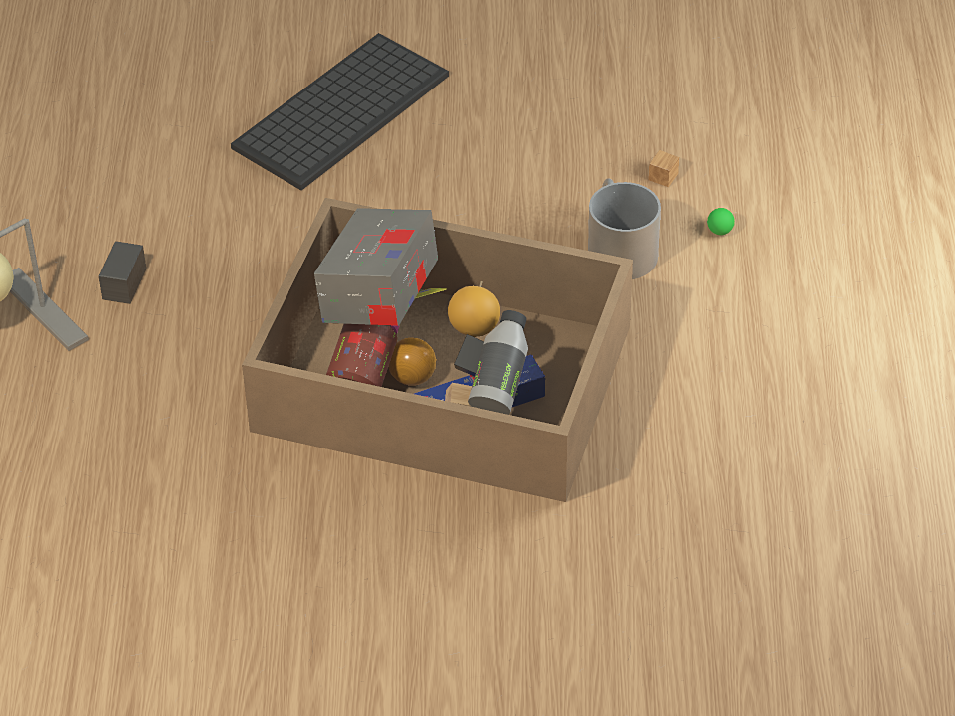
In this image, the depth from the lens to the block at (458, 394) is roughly 3.08 metres.
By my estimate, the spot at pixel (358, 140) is 3.47 metres from the camera.
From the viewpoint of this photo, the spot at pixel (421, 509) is 3.04 metres away.
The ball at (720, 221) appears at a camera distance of 3.33 metres.
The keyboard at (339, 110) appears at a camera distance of 3.51 metres.
